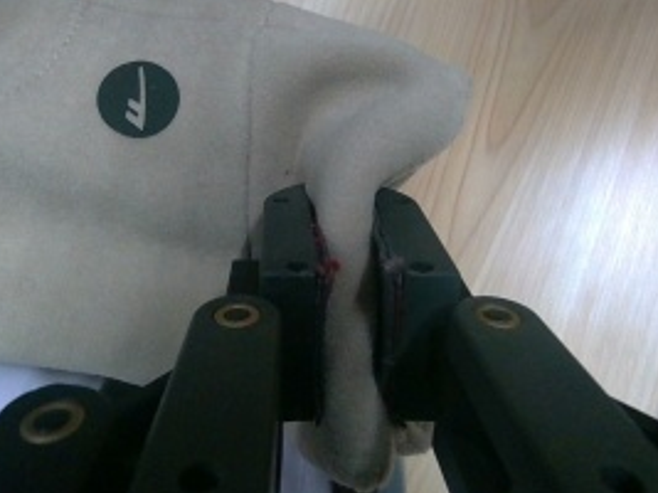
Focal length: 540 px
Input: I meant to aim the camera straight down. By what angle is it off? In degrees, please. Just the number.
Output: 12
